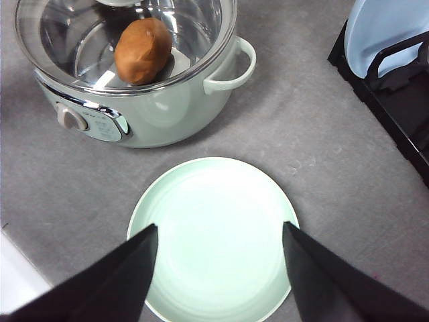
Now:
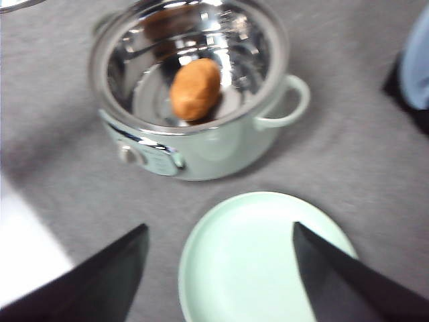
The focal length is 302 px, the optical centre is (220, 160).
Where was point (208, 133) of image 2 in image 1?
[155, 93]
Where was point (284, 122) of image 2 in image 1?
[233, 84]
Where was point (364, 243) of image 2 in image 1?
[306, 204]
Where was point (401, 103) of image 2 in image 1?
[344, 73]
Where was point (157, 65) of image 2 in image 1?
[101, 25]
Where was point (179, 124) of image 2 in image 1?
[125, 86]
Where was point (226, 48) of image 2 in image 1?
[173, 10]
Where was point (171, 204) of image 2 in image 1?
[118, 172]
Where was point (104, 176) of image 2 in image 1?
[43, 144]
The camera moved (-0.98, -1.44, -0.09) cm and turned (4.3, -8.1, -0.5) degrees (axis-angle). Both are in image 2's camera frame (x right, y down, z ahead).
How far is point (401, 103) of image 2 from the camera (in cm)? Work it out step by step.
Same point in image 1: (344, 73)
Lens distortion: small
Corrected for the turn = (344, 73) rotated by (-4.3, 8.1, 0.5) degrees = (395, 93)
Disparity in y = 93 - 103 = -10 px
Pixels from centre = 93 - 160 = -67 px
Depth = (focal length * move down - pixels from centre * move ahead) / disparity = (302 * (-1.44) - (-67) * (-0.09)) / (-10) = (-434.88 - 6.03) / (-10) = -440.91 / (-10) = 44.1 cm
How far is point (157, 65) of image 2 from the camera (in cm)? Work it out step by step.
Same point in image 1: (101, 25)
Lens distortion: small
Corrected for the turn = (101, 25) rotated by (-4.3, 8.1, 0.5) degrees = (152, 56)
Disparity in y = 56 - 65 = -9 px, too small to triangulate
Depth: about 47.1 cm
